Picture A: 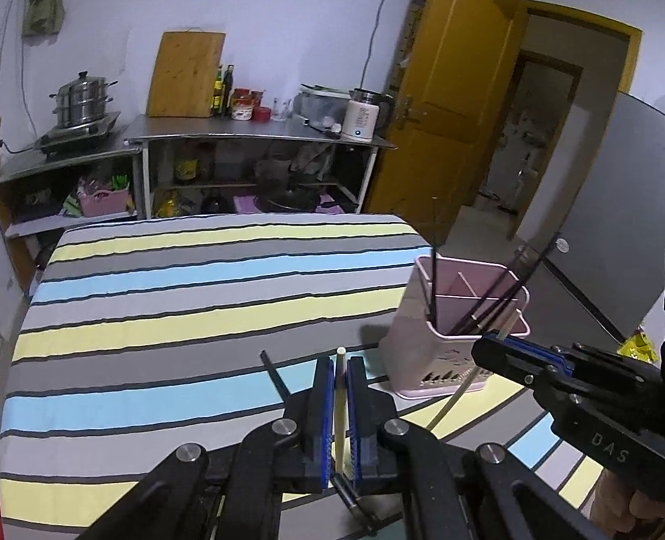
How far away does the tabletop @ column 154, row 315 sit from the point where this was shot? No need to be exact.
Looks like 35 centimetres.
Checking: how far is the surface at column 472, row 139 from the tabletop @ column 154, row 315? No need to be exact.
approx 196 centimetres
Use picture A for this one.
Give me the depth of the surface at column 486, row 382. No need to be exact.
Depth: 37 centimetres.
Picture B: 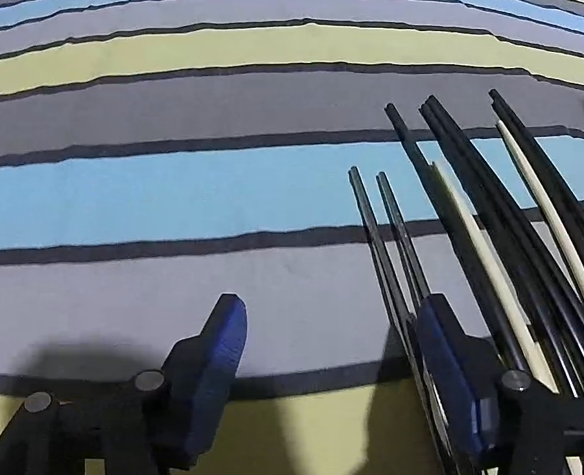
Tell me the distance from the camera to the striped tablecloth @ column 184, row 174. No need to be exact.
Somewhere near 16 centimetres.
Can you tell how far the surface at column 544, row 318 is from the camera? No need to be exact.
Roughly 13 centimetres.
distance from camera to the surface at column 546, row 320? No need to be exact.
It's roughly 13 centimetres from the lens.
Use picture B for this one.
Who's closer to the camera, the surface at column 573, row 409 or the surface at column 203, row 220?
The surface at column 573, row 409 is nearer.
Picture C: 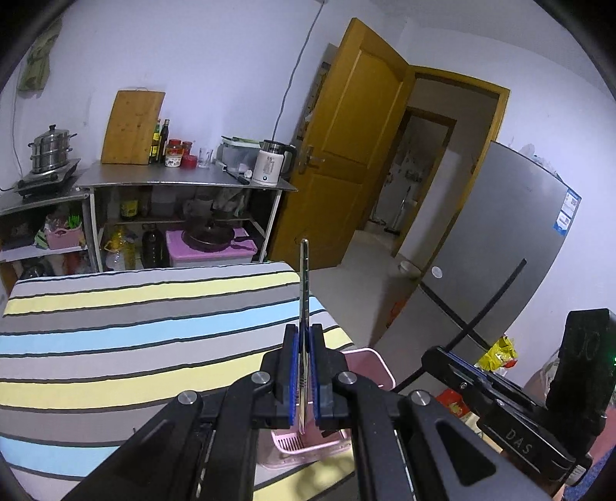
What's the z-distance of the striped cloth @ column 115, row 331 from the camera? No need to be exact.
Around 30 centimetres.
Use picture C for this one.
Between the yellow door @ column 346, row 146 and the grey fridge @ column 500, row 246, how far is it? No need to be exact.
Roughly 116 centimetres.
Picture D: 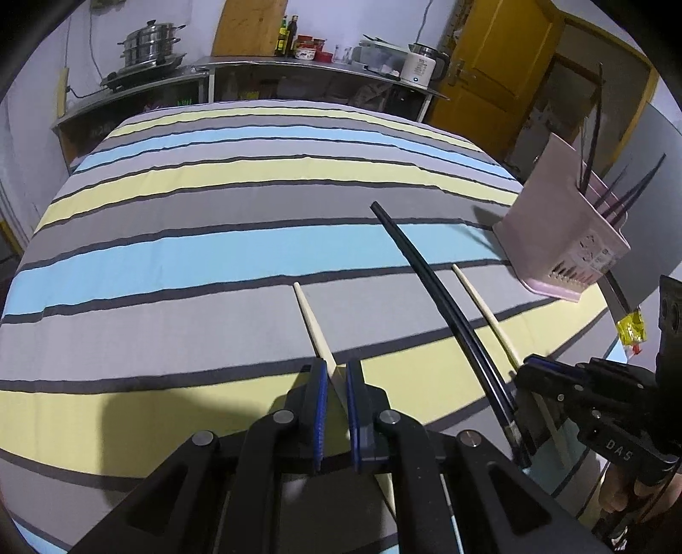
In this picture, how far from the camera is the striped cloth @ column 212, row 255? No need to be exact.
Somewhere near 15 centimetres.
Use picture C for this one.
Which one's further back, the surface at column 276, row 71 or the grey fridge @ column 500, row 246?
That would be the surface at column 276, row 71.
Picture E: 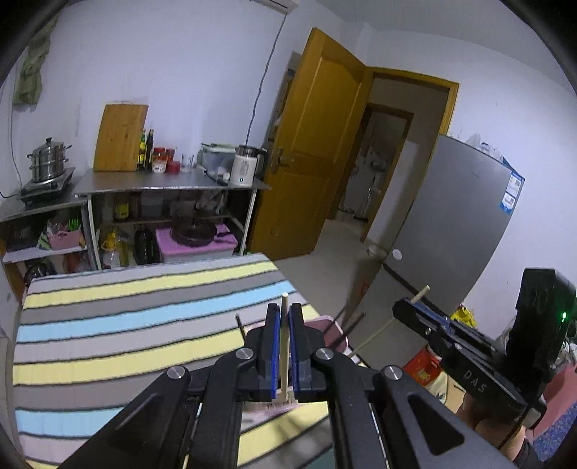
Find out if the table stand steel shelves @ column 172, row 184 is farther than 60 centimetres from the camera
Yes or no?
Yes.
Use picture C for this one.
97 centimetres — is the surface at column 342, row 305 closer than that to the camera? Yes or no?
No.
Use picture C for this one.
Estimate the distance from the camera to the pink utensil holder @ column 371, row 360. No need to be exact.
Maybe 28 centimetres.
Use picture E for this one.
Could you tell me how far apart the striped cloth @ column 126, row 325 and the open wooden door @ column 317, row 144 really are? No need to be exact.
Straight line: 166 centimetres.
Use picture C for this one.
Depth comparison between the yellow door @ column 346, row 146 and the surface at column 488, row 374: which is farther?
The farther one is the yellow door @ column 346, row 146.
